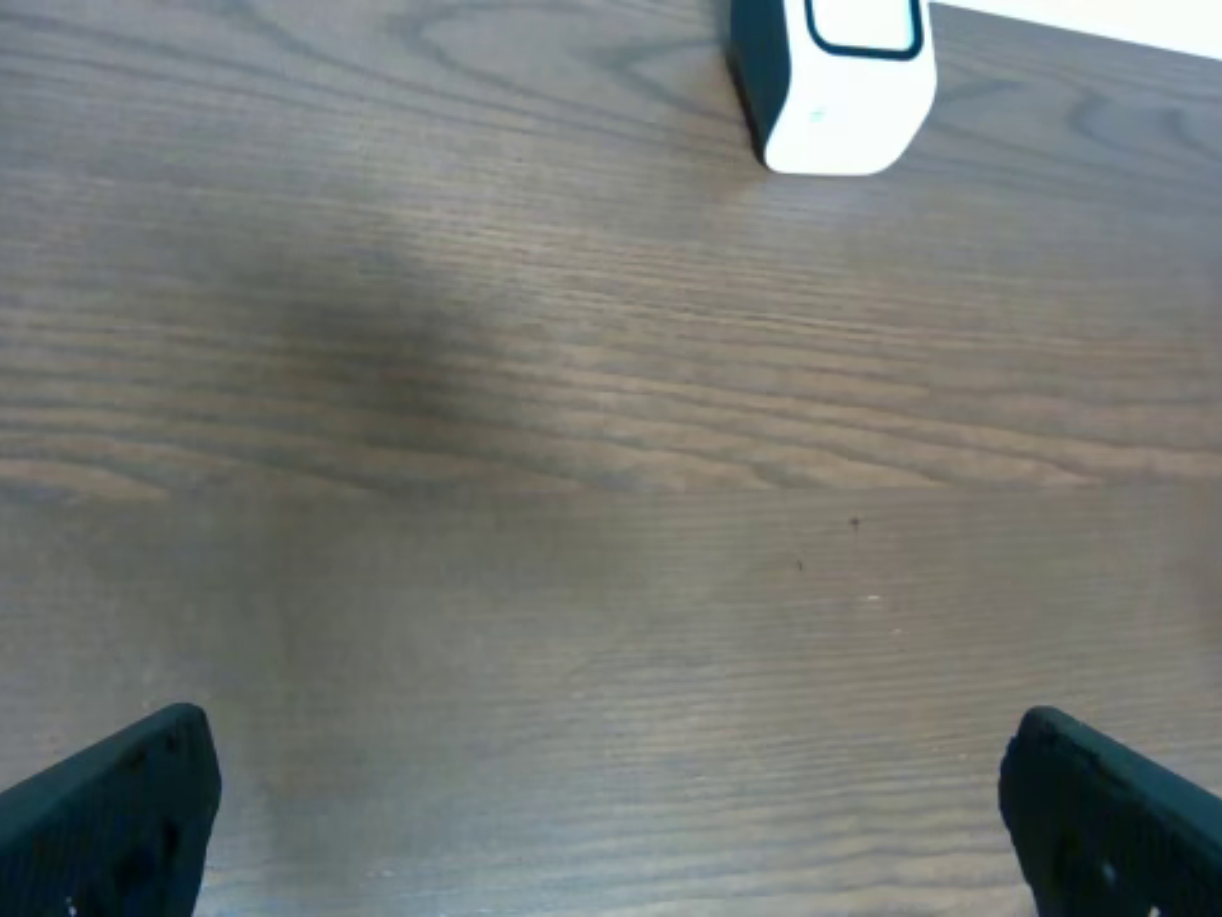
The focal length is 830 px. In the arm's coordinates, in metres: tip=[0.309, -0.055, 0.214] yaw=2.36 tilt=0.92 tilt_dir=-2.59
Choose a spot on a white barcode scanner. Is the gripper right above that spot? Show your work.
White barcode scanner: at (833, 54)
Spot straight below the gripper: (417, 805)
Gap right in the image ≈ 0.158 m
Gap up in the image ≈ 0.341 m
Image right, in the arm's axes = (cos(yaw), sin(yaw)) = (cos(2.36), sin(2.36)) = (-0.710, 0.704)
Image up, in the arm's axes = (-sin(yaw), cos(yaw)) = (-0.704, -0.710)
Move = gap right × image right + gap up × image up = 0.158 × (-0.710, 0.704) + 0.341 × (-0.704, -0.710) = (-0.352, -0.131) m
Goal = tip + move = (0.309, -0.055) + (-0.352, -0.131) = (-0.043, -0.186) m
Length of the move = √((-0.352)² + (-0.131)²) = 0.376 m
Lined up (within 0.02 m)? 0.376 ≥ 0.02, so no
